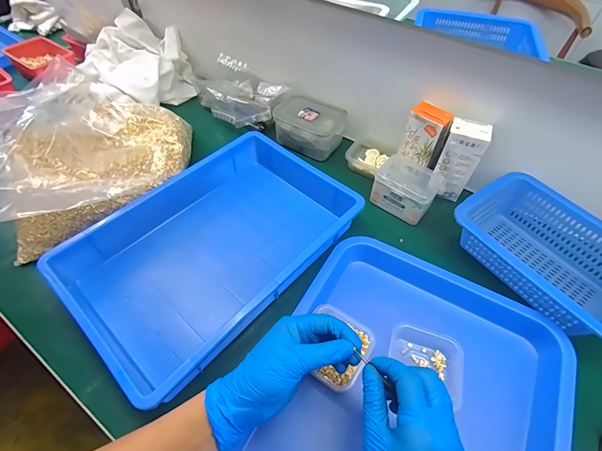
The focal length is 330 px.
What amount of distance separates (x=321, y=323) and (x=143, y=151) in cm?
38.1

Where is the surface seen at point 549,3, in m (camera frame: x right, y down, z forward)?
(1.018, -0.908, 1.332)

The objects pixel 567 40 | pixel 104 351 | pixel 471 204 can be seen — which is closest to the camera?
pixel 104 351

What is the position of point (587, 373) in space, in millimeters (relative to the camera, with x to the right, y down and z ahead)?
(357, 184, 405)

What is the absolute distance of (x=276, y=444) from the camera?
34.9cm

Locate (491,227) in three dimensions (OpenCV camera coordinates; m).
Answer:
(0.302, 0.003, 0.514)

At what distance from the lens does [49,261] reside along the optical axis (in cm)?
40.4

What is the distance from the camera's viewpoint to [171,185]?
489 mm

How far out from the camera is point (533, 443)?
334mm

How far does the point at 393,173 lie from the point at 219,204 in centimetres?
30.5

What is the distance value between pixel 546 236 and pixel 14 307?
762 mm

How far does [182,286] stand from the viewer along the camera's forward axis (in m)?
0.447

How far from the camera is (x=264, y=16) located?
2.061 feet

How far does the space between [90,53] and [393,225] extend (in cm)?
75.7

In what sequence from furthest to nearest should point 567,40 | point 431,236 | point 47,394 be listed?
point 567,40, point 47,394, point 431,236

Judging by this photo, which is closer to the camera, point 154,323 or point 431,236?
point 154,323

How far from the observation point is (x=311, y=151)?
1.972 ft

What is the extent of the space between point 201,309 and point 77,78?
35.7 cm

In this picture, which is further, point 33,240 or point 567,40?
point 567,40

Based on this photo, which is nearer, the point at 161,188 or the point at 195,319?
the point at 195,319

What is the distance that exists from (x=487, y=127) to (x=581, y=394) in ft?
1.171

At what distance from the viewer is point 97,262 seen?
0.456 m

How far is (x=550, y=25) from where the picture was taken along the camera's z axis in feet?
4.587
